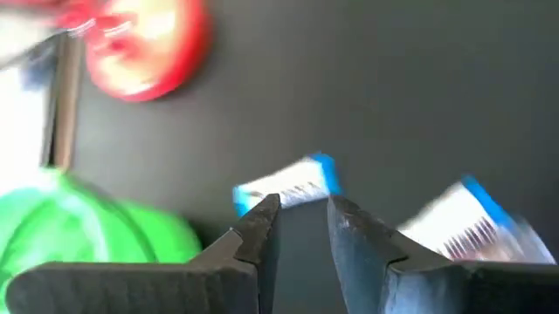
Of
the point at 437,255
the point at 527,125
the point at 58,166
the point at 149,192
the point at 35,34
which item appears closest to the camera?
the point at 437,255

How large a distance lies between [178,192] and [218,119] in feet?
0.297

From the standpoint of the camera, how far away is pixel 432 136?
234 mm

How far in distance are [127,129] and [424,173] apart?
0.333 meters

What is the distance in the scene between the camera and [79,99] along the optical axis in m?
0.386

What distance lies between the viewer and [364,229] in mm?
75

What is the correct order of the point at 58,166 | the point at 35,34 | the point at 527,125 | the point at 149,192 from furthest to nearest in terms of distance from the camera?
the point at 35,34
the point at 58,166
the point at 149,192
the point at 527,125

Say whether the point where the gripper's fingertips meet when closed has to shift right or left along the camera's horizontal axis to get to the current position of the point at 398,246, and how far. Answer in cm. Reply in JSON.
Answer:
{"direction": "right", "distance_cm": 1.7}

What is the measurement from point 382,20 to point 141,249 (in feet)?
0.906

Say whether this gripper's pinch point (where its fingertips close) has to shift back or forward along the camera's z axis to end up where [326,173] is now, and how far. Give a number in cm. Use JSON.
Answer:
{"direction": "forward", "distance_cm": 14.5}

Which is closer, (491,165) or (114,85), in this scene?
(491,165)

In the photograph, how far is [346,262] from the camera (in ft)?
0.276

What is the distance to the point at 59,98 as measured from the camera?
0.399 metres

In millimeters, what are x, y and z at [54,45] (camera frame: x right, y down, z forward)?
(-331, -166, 408)

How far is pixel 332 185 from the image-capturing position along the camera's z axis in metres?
0.252

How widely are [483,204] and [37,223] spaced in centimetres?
35.2

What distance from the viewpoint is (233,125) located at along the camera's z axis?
0.979 feet

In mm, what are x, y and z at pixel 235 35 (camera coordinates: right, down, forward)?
(-52, -139, 316)

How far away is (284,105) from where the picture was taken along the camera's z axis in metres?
0.283

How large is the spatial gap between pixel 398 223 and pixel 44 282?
9.32 inches

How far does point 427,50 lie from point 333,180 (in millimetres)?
141

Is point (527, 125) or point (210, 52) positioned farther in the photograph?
point (210, 52)

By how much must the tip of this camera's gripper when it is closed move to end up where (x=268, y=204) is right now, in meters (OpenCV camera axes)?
(-0.014, -0.004, -0.017)

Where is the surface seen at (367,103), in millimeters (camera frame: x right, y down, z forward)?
(78, -51, 256)

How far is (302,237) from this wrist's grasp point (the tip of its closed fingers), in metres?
0.155

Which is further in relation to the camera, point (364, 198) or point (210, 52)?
point (210, 52)

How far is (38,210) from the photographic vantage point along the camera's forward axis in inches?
8.66
